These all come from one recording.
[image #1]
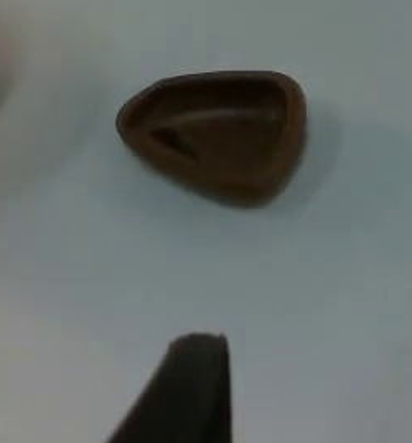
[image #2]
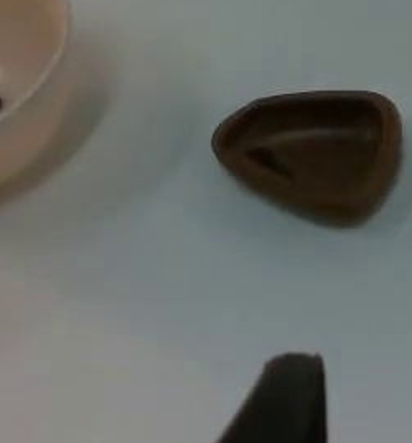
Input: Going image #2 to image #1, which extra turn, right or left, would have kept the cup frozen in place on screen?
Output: Left.
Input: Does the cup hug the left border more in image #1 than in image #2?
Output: Yes.
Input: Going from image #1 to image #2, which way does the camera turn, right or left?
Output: Left.
